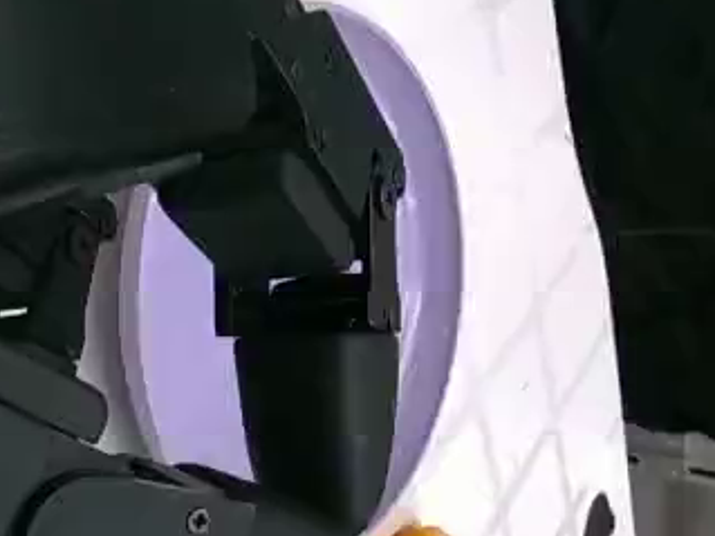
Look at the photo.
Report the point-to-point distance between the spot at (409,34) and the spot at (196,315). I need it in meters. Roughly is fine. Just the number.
0.17

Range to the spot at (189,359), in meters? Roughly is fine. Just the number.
0.29

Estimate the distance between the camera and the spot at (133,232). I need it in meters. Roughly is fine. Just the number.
0.25

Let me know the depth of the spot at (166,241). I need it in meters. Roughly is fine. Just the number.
0.28

